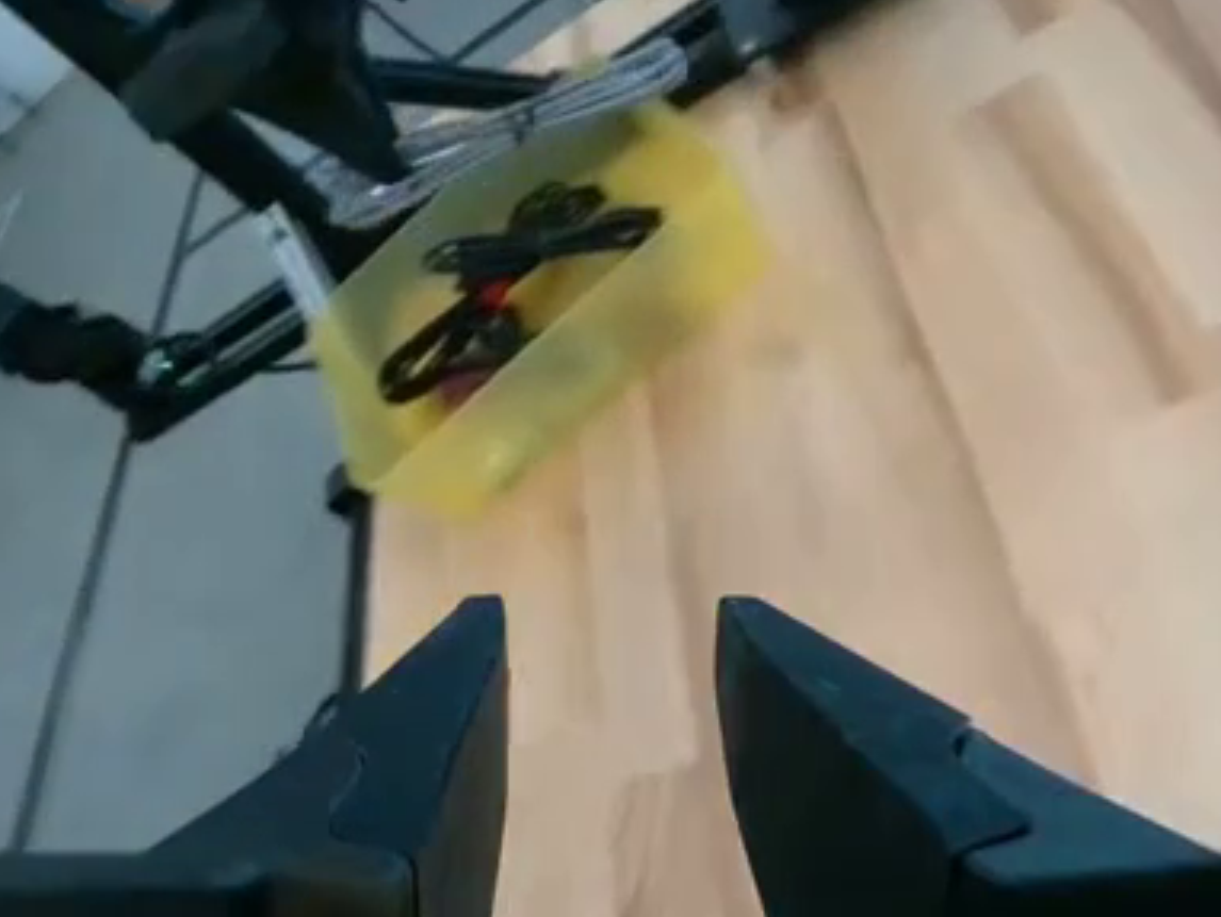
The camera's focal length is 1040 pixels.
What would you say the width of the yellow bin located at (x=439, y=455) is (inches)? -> 10.1in wide.
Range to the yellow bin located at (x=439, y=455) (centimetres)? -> 55.3cm.
